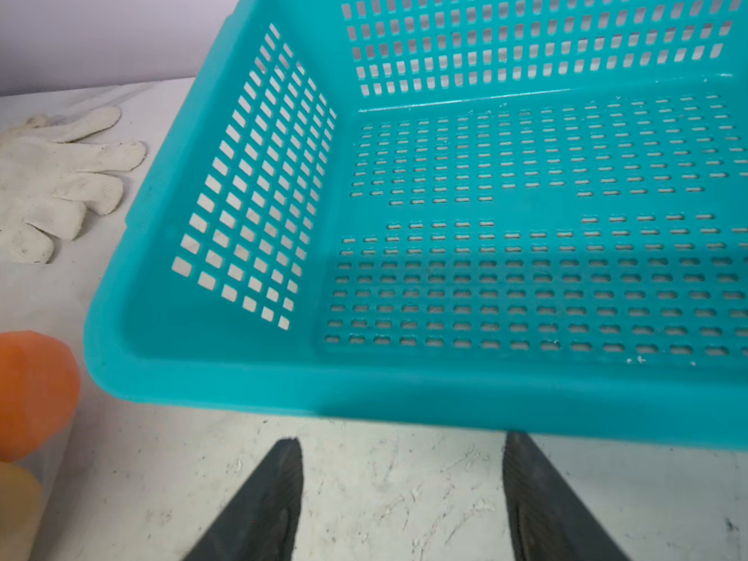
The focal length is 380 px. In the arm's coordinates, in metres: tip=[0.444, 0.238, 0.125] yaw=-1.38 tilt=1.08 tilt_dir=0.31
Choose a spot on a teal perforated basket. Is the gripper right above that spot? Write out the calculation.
Teal perforated basket: at (545, 183)
Where the gripper would land: (444, 481)
Gap right in the image ≈ 0.080 m
Gap up in the image ≈ 0.155 m
Image right, in the arm's axes = (cos(yaw), sin(yaw)) = (cos(-1.38), sin(-1.38)) = (0.190, -0.982)
Image up, in the arm's axes = (-sin(yaw), cos(yaw)) = (0.982, 0.190)
Move = gap right × image right + gap up × image up = 0.080 × (0.190, -0.982) + 0.155 × (0.982, 0.190) = (0.167, -0.049) m
Goal = tip + move = (0.444, 0.238) + (0.167, -0.049) = (0.611, 0.189) m
Distance to move = √(0.167² + (-0.049)²) = 0.174 m
Lined up (within 0.02 m)? 0.174 ≥ 0.02, so no
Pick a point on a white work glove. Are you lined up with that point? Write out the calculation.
White work glove: at (21, 187)
Where the gripper would land: (444, 481)
Gap right in the image ≈ -0.363 m
Gap up in the image ≈ 0.221 m
Image right, in the arm's axes = (cos(yaw), sin(yaw)) = (cos(-1.38), sin(-1.38)) = (0.190, -0.982)
Image up, in the arm's axes = (-sin(yaw), cos(yaw)) = (0.982, 0.190)
Move = gap right × image right + gap up × image up = -0.363 × (0.190, -0.982) + 0.221 × (0.982, 0.190) = (0.148, 0.398) m
Goal = tip + move = (0.444, 0.238) + (0.148, 0.398) = (0.592, 0.636) m
Distance to move = √(0.148² + 0.398²) = 0.425 m
Lined up (within 0.02 m)? 0.425 ≥ 0.02, so no
